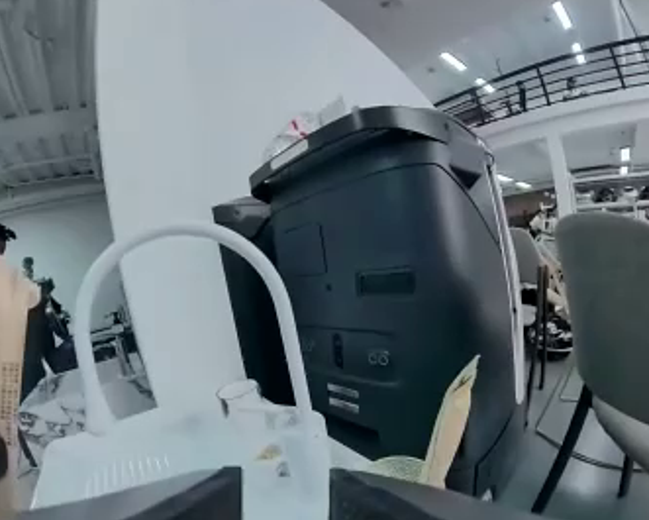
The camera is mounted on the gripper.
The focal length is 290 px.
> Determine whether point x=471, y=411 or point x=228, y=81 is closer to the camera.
Looks like point x=471, y=411.
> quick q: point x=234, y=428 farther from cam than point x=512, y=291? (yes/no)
no
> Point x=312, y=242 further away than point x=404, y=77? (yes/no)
no
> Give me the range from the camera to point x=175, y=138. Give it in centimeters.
67.3 centimeters, roughly.
